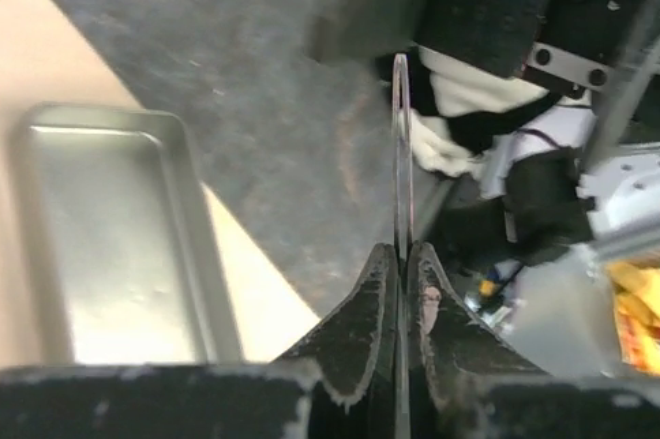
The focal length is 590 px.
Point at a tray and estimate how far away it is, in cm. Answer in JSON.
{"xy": [127, 278], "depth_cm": 31.2}
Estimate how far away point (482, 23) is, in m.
0.203
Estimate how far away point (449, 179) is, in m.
0.629
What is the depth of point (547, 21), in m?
0.202
